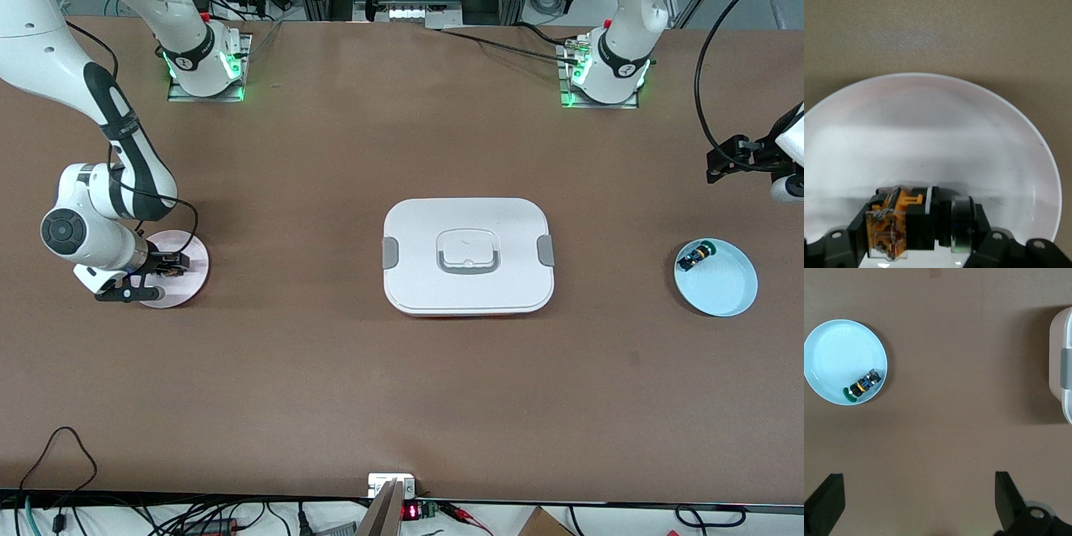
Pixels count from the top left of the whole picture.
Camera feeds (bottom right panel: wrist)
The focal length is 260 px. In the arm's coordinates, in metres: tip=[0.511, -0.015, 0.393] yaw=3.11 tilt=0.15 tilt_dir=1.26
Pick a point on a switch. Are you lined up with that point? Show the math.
Switch: at (863, 384)
Going straight down, the gripper lands at: (939, 366)
Gap right in the image ≈ -0.159 m
Gap up in the image ≈ -0.027 m
Image right, in the arm's axes = (cos(yaw), sin(yaw)) = (cos(3.11), sin(3.11)) = (-1.000, 0.032)
Image up, in the arm's axes = (-sin(yaw), cos(yaw)) = (-0.032, -1.000)
Move = gap right × image right + gap up × image up = -0.159 × (-1.000, 0.032) + (-0.027) × (-0.032, -1.000) = (0.160, 0.022) m
New position = tip + move = (0.511, -0.015) + (0.160, 0.022) = (0.671, 0.007) m
Length of the move = √(0.160² + 0.022²) = 0.162 m
Lined up (within 0.02 m)? 0.162 ≥ 0.02, so no
